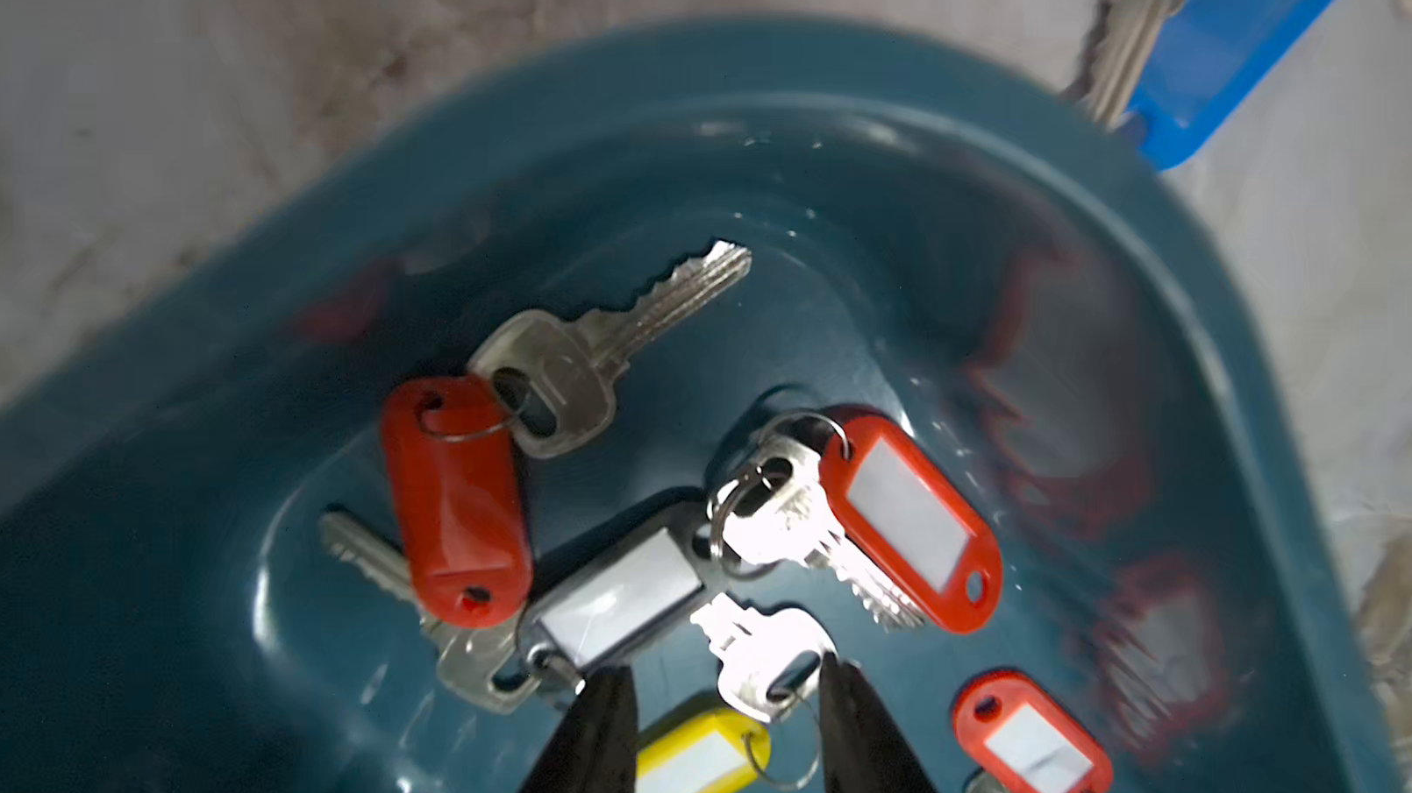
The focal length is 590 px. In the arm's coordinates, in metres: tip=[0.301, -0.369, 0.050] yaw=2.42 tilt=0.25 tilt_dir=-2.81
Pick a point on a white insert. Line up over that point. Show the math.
White insert: pixel (891, 497)
Going straight down, the gripper lands at: (718, 592)
Gap right in the image ≈ 0.034 m
Gap up in the image ≈ 0.019 m
Image right, in the arm's axes = (cos(yaw), sin(yaw)) = (cos(2.42), sin(2.42)) = (-0.751, 0.661)
Image up, in the arm's axes = (-sin(yaw), cos(yaw)) = (-0.661, -0.751)
Move = gap right · image right + gap up · image up = 0.034 · (-0.751, 0.661) + 0.019 · (-0.661, -0.751) = (-0.038, 0.008) m
New position = tip + move = (0.301, -0.369) + (-0.038, 0.008) = (0.263, -0.361) m
Distance to move = √((-0.038)² + 0.008²) = 0.039 m
Lined up to begin with (within 0.02 m)? 0.039 ≥ 0.02, so no
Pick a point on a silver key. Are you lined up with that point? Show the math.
Silver key: pixel (569, 357)
Going straight down, the gripper lands at: (718, 592)
Gap right in the image ≈ -0.025 m
Gap up in the image ≈ 0.047 m
Image right, in the arm's axes = (cos(yaw), sin(yaw)) = (cos(2.42), sin(2.42)) = (-0.751, 0.661)
Image up, in the arm's axes = (-sin(yaw), cos(yaw)) = (-0.661, -0.751)
Move = gap right · image right + gap up · image up = -0.025 · (-0.751, 0.661) + 0.047 · (-0.661, -0.751) = (-0.012, -0.052) m
New position = tip + move = (0.301, -0.369) + (-0.012, -0.052) = (0.289, -0.421) m
Distance to move = √((-0.012)² + (-0.052)²) = 0.053 m
Lined up (within 0.02 m)? 0.053 ≥ 0.02, so no
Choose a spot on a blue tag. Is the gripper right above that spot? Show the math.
Blue tag: pixel (1242, 22)
Going straight down, the gripper lands at: (718, 592)
Gap right in the image ≈ 0.087 m
Gap up in the image ≈ 0.099 m
Image right, in the arm's axes = (cos(yaw), sin(yaw)) = (cos(2.42), sin(2.42)) = (-0.751, 0.661)
Image up, in the arm's axes = (-sin(yaw), cos(yaw)) = (-0.661, -0.751)
Move = gap right · image right + gap up · image up = 0.087 · (-0.751, 0.661) + 0.099 · (-0.661, -0.751) = (-0.131, -0.017) m
New position = tip + move = (0.301, -0.369) + (-0.131, -0.017) = (0.170, -0.386) m
Distance to move = √((-0.131)² + (-0.017)²) = 0.132 m
Lined up (within 0.02 m)? 0.132 ≥ 0.02, so no
